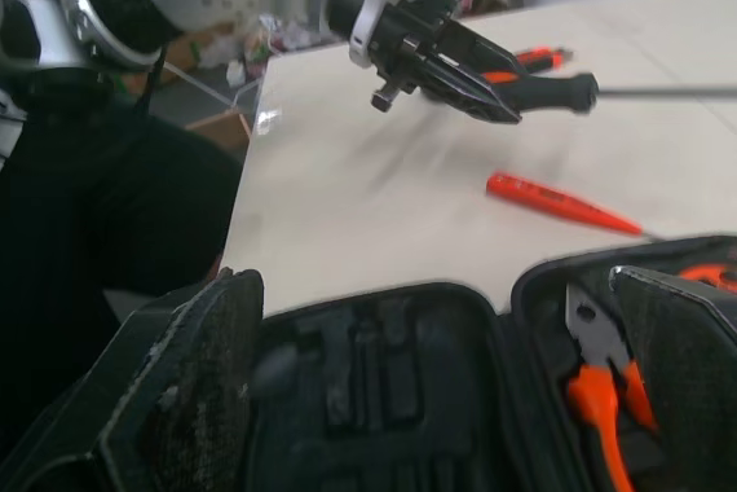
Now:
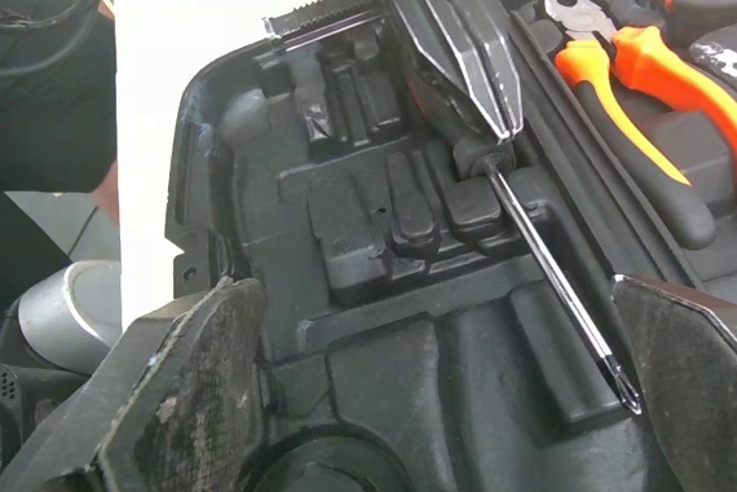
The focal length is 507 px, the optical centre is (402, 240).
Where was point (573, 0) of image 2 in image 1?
[591, 315]
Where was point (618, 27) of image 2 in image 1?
[631, 358]
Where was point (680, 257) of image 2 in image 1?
out of view
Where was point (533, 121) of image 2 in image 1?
[535, 464]
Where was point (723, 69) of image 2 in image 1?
out of view
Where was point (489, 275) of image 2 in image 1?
out of view
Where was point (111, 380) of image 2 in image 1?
on the gripper
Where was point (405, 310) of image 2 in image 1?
out of view
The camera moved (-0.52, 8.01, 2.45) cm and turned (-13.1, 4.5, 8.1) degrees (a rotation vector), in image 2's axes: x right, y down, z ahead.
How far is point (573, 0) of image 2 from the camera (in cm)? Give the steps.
Same point in image 1: (591, 315)
Lens distortion: small
Corrected for the turn = (591, 315) rotated by (13.1, -4.5, -8.1) degrees = (547, 174)
Disparity in y = 174 − 0 = 174 px
Pixels from centre = 174 − 240 = -66 px
Depth = (focal length × move down − pixels from centre × move ahead) / disparity = (507 × 8.01 − (-66) × 2.45) / 174 = (4061.07 − (-161.7)) / 174 = 4222.77 / 174 = 24.3 cm
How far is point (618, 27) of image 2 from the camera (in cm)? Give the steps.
Same point in image 1: (631, 358)
Lens distortion: small
Corrected for the turn = (631, 358) rotated by (13.1, -4.5, -8.1) degrees = (586, 210)
Disparity in y = 210 − 27 = 183 px
Pixels from centre = 210 − 240 = -30 px
Depth = (focal length × move down − pixels from centre × move ahead) / disparity = (507 × 8.01 − (-30) × 2.45) / 183 = (4061.07 − (-73.5)) / 183 = 4134.57 / 183 = 22.6 cm
